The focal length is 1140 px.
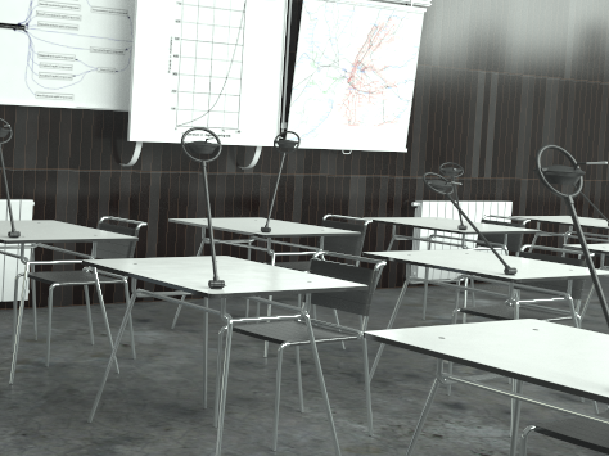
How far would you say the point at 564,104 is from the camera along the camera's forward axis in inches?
397

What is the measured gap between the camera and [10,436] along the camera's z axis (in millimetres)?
4254

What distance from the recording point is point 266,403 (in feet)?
16.5

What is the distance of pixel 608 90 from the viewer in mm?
10459

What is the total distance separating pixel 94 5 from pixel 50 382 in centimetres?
285

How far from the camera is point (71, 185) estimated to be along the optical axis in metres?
7.13

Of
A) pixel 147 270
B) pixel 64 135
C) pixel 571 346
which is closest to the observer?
pixel 571 346

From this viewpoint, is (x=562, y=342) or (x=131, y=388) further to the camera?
(x=131, y=388)

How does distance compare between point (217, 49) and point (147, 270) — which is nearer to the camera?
point (147, 270)

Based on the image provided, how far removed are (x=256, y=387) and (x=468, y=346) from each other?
2.39 meters

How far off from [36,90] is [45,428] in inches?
119

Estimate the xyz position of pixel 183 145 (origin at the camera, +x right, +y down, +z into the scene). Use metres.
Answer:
(-0.43, -0.29, 3.98)

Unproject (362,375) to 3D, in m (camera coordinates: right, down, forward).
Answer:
(0.28, 0.73, 5.75)

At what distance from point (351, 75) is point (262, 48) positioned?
919mm

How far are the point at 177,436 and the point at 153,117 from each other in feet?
10.5

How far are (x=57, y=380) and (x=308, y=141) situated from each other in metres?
3.52

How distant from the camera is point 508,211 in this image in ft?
31.7

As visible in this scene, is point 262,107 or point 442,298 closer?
point 262,107

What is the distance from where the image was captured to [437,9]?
9.02m

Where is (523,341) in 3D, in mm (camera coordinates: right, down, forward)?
(596, 308, 3216)

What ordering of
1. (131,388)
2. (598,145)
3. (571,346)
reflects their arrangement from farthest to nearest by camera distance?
(598,145) > (131,388) > (571,346)

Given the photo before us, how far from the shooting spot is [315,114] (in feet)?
27.0

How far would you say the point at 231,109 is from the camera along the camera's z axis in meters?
7.58
